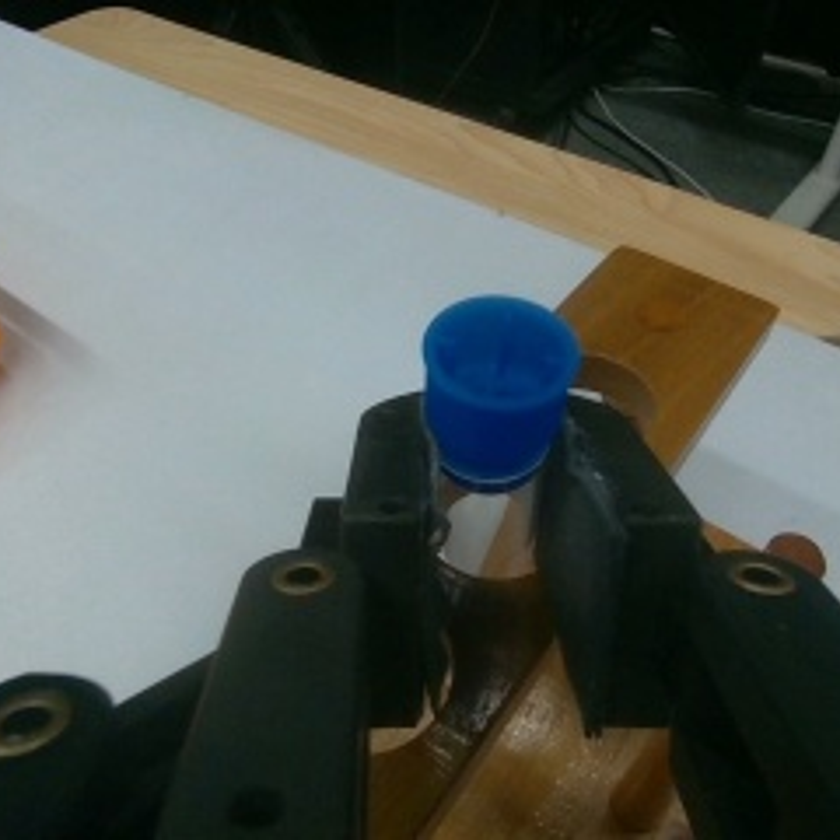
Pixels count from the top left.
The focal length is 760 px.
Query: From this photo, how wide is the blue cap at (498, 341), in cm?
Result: 1.4 centimetres.
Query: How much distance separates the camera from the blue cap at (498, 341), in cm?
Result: 7.4 centimetres.
